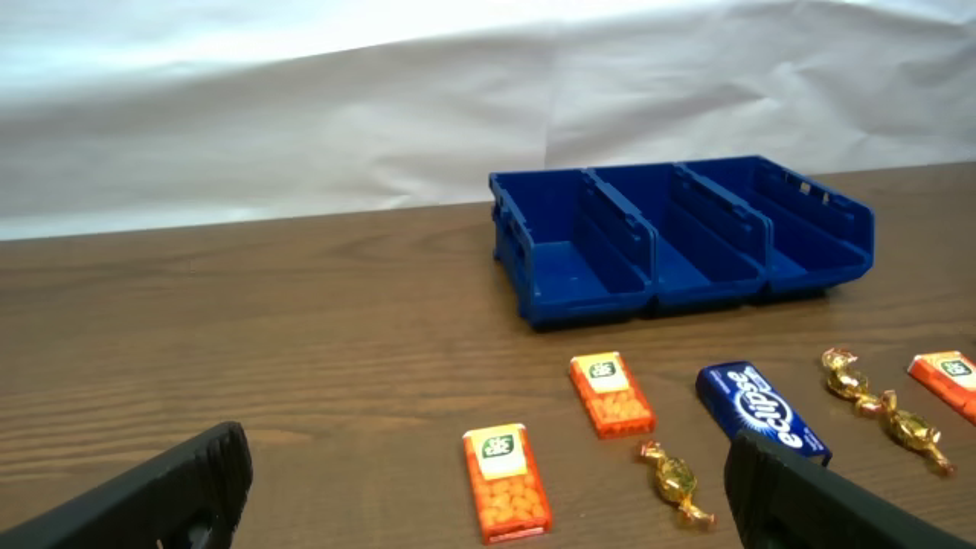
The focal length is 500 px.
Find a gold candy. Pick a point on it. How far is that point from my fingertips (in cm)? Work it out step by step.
Where the fingertips would meet: at (478, 458), depth ≈ 9.6 cm
Gold candy: at (676, 482), depth ≈ 26.9 cm
Ahead = object depth - fingertip depth = 26.9 - 9.6 = 17.3 cm
Right of the fingertips ≈ 10.9 cm
Down from the fingertips ≈ 7.7 cm
Straight-line distance = sqrt(ahead^2 + right^2 + down^2) = sqrt(17.3^2 + 10.9^2 + 7.7^2) = 21.8 cm
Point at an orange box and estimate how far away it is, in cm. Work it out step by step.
Pixel: (507, 482)
Opposite edges: (473, 489), (537, 475)
Size in the image = sqrt((537 - 473)^2 + (489 - 475)^2) = 66 px
Actual size ≈ 3.6 cm
Distance = focal length * actual size / size in the image = 500 * 3.6 / 66 = 27.3 cm
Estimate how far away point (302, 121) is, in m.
0.527
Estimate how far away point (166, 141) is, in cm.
51.7
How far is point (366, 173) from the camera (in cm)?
56.6
